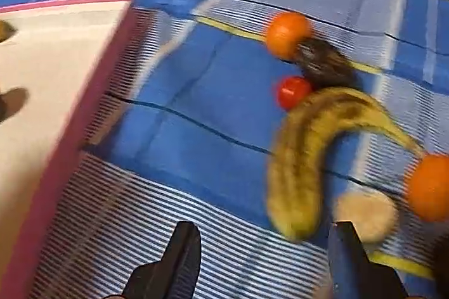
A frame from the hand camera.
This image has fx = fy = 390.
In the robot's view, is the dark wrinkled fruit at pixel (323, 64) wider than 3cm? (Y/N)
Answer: Y
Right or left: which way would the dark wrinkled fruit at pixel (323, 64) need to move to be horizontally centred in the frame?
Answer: Left
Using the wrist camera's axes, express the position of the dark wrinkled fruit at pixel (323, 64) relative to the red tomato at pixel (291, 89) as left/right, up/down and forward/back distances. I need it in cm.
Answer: Right by 2.3cm; up by 1.9cm; forward by 0.7cm
